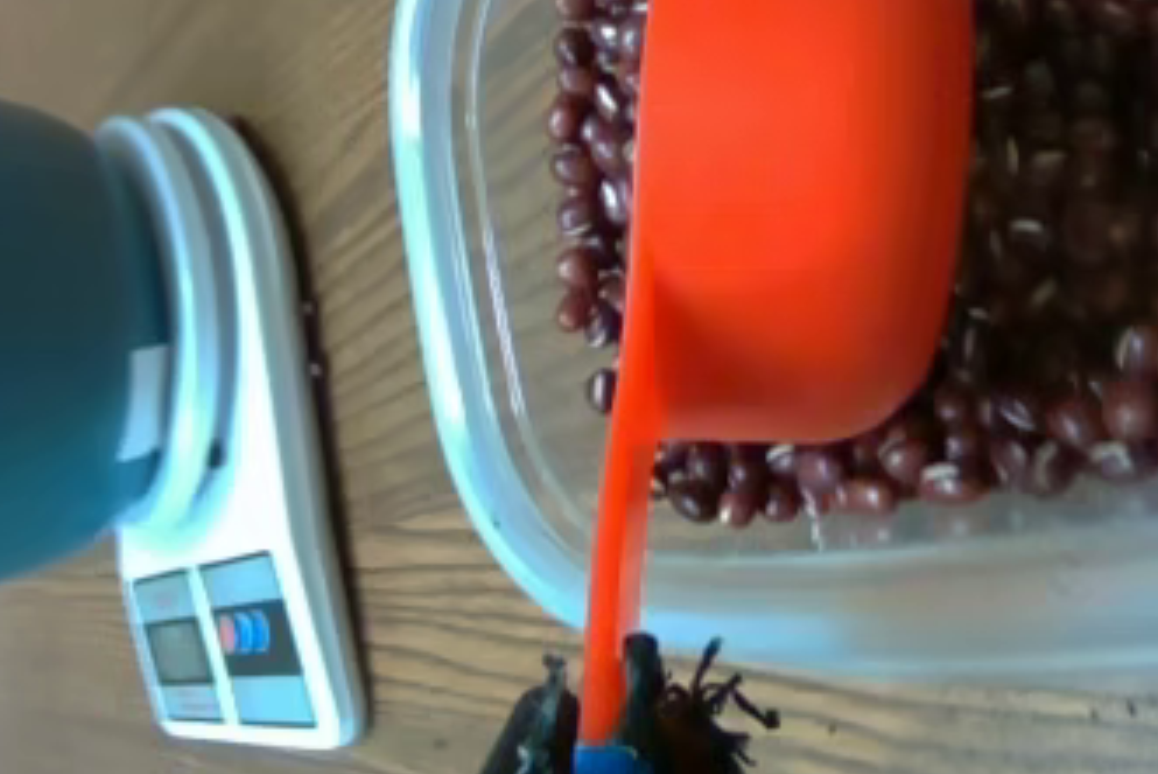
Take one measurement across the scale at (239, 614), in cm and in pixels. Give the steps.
True span ≈ 20.8 cm
Edge pixels: (159, 114), (258, 743)
Span in pixels = sqrt((258 - 159)^2 + (743 - 114)^2) = 637 px
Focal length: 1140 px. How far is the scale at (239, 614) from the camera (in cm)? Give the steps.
Depth = focal length * true span / span in pixels = 1140 * 20.8 / 637 = 37.2 cm
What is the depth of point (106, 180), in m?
0.343
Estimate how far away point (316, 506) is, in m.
0.345
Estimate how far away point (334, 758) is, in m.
0.364
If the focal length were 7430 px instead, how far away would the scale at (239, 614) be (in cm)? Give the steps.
Depth = focal length * true span / span in pixels = 7430 * 20.8 / 637 = 242.6 cm
